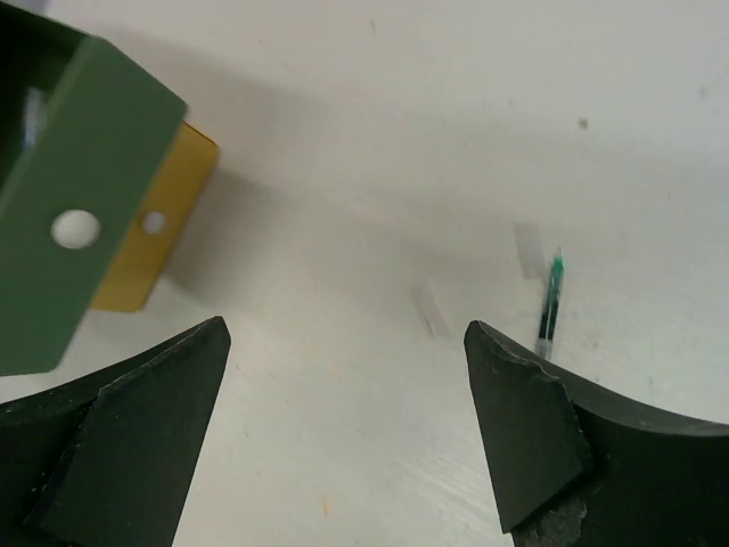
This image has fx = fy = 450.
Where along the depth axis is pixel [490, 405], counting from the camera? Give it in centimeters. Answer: Roughly 12.3 centimeters.
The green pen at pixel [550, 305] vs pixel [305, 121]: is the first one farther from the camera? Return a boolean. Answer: false
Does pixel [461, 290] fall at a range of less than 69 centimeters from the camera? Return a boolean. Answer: true
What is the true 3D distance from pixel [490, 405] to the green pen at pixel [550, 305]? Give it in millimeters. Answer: Around 200 millimeters, point to point.
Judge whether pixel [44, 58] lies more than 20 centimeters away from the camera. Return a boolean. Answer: true
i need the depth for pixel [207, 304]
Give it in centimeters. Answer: It's roughly 41.4 centimeters from the lens.
